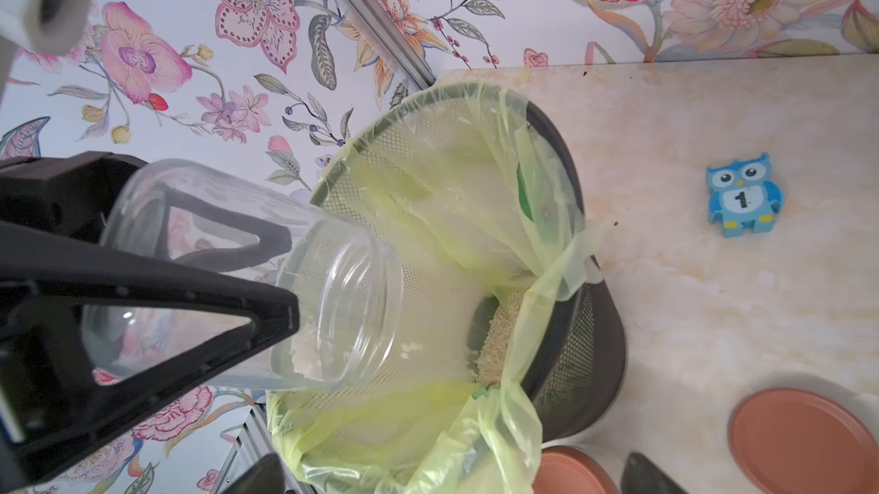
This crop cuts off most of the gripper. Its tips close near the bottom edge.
**How much further along its pointing direction must the tool tip go to reach the level of the lid at 805,451, in inches? Just the number.**
5

**How much further along its pointing direction must the tool tip go to reach the level of the blue owl tile, in inches? Just the number.**
10

**How much further along its pointing direction must the tool tip go to reach the level of the thin crinkly plastic bag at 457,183, in inches? Just the number.**
8

**Tell me the horizontal and vertical moves to align the end effector with the blue owl tile. (in inches)**
right 11, then up 0

**aim check on the thin crinkly plastic bag, tolerance 2 inches
Reply YES or NO.**
YES

